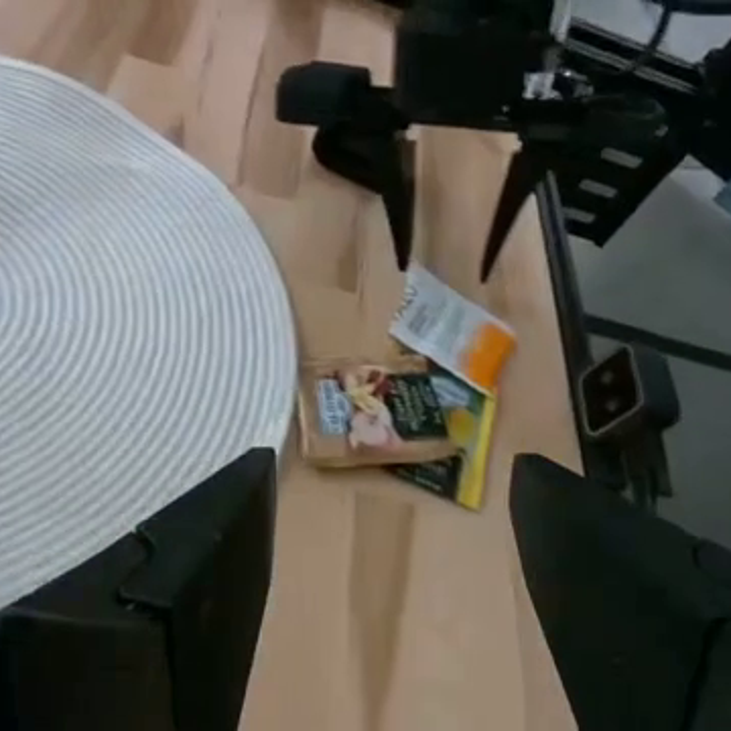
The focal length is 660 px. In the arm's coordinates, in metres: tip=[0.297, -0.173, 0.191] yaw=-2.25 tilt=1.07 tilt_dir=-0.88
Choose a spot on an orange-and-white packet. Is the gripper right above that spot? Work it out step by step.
Orange-and-white packet: at (445, 325)
Going straight down, the gripper lands at: (202, 716)
Error right in the picture ≈ 0.110 m
Error up in the picture ≈ 0.214 m
Picture right, in the arm's axes = (cos(yaw), sin(yaw)) = (cos(-2.25), sin(-2.25)) = (-0.628, -0.778)
Picture up, in the arm's axes = (-sin(yaw), cos(yaw)) = (0.778, -0.628)
Move = error right * picture right + error up * picture up = 0.110 * (-0.628, -0.778) + 0.214 * (0.778, -0.628) = (0.097, -0.220) m
New position = tip + move = (0.297, -0.173) + (0.097, -0.220) = (0.394, -0.393) m
Length of the move = sqrt(0.097^2 + (-0.220)^2) = 0.240 m
Lined up (within 0.02 m)? 0.240 >= 0.02, so no
